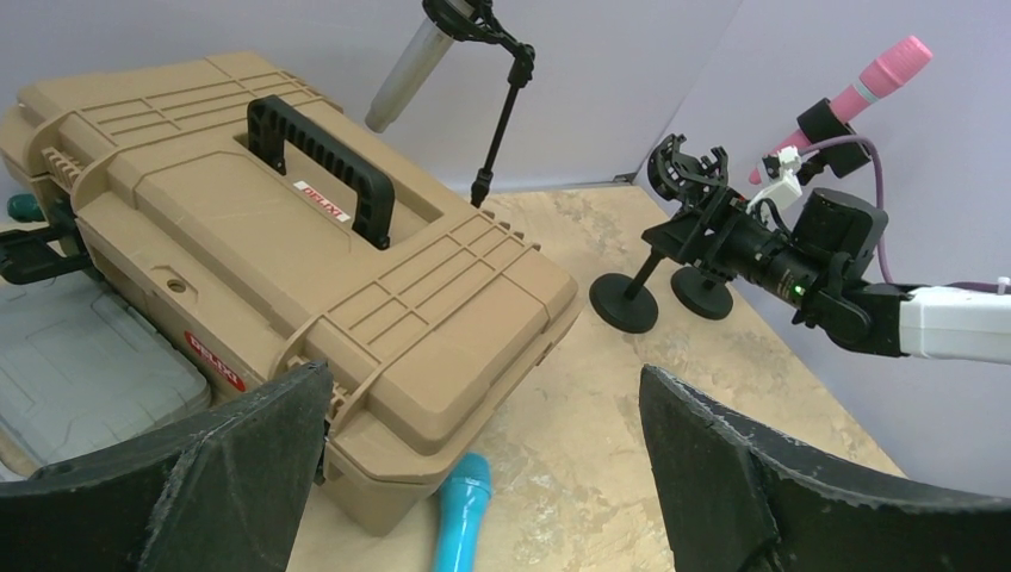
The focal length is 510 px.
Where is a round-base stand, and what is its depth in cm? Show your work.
Location: (704, 294)
Opposite edges: (671, 277), (730, 309)
Apparent span = √((730 - 671)² + (309 - 277)²) = 67 px
Actual span ≈ 10.9 cm
Depth = focal length × actual span / apparent span = 510 × 10.9 / 67 = 83.0 cm
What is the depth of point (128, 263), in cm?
35.5
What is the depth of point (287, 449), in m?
0.116
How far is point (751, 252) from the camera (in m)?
0.555
